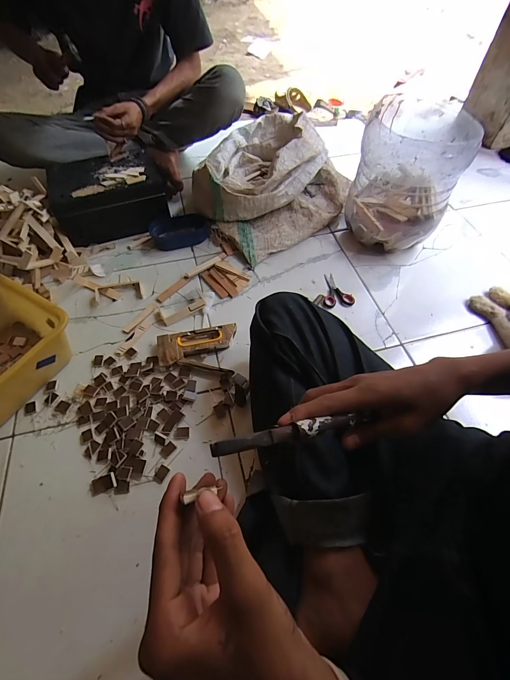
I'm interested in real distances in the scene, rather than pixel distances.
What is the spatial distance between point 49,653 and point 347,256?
3.001 feet

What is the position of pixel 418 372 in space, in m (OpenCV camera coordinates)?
(0.161, 0.032, 0.313)

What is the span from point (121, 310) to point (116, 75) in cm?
77.4

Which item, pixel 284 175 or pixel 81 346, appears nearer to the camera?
pixel 81 346

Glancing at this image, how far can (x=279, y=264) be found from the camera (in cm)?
82.8

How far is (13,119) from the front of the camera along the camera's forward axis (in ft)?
2.652

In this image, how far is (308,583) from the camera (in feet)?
1.283

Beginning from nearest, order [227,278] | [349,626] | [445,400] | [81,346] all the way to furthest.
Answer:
[445,400]
[349,626]
[81,346]
[227,278]

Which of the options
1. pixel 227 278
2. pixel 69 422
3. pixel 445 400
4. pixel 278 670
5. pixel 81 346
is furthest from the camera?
pixel 227 278

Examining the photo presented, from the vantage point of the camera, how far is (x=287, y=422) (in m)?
0.274

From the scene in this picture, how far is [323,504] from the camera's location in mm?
416

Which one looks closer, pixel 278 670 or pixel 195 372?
pixel 278 670

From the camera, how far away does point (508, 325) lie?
67.8cm

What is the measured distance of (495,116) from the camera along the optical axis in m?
1.097

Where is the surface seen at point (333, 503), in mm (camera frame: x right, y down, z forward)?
(103, 214, 415)

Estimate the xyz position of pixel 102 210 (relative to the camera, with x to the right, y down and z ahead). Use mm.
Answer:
(-392, -331, 812)

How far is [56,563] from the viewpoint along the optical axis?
468 mm

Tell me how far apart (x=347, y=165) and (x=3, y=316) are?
3.845 feet

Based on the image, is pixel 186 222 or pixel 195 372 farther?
pixel 186 222

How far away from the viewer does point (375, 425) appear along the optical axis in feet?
0.979

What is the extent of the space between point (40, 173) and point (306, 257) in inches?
29.23

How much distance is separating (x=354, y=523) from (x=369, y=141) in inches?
28.51

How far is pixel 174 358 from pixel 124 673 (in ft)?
1.535
